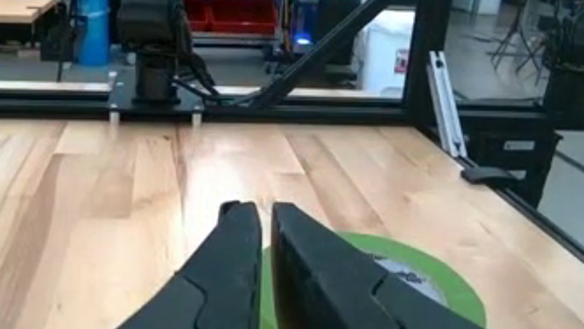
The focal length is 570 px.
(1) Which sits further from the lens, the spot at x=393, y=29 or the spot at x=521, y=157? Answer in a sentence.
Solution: It would be the spot at x=393, y=29.
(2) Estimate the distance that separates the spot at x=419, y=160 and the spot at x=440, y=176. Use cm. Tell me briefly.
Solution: Straight line: 4.6 centimeters.
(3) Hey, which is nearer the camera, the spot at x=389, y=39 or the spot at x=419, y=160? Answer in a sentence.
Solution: The spot at x=419, y=160 is nearer.
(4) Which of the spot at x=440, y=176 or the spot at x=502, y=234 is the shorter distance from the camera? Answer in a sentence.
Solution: That would be the spot at x=502, y=234.
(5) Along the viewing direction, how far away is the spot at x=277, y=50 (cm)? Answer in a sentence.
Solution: The camera is 423.4 centimeters from the spot at x=277, y=50.
